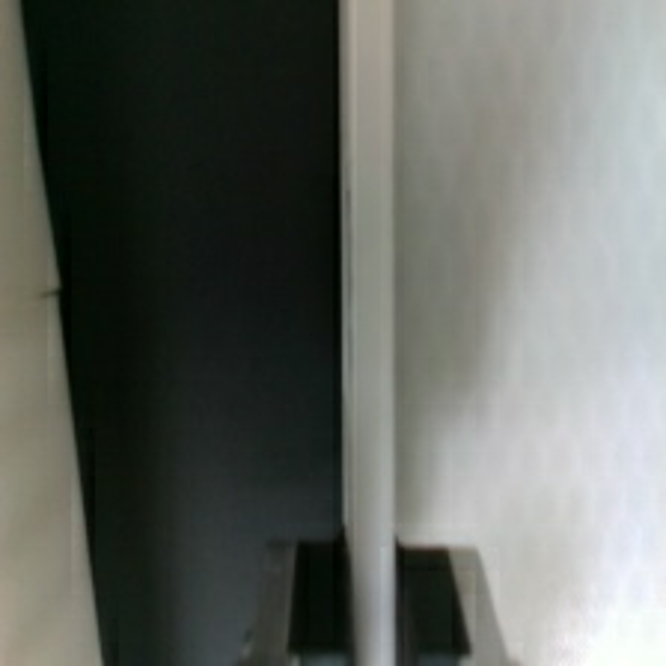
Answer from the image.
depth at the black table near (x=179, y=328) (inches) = 4.9
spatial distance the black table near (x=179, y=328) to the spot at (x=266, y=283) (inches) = 0.9
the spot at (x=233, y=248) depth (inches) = 4.9
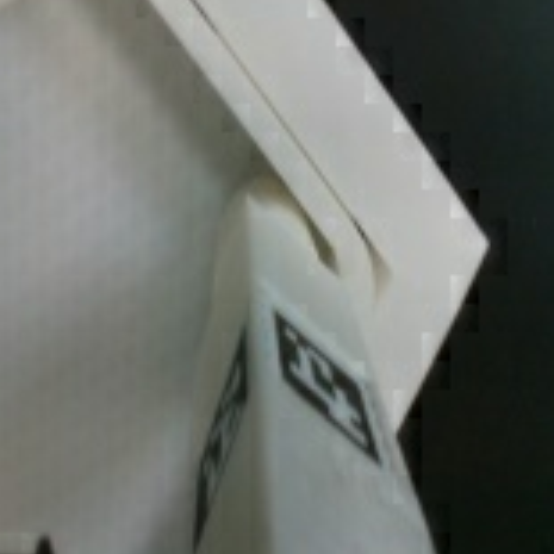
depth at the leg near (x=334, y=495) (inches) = 3.1
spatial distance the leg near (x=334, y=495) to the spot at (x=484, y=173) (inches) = 5.3
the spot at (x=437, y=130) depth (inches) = 7.4
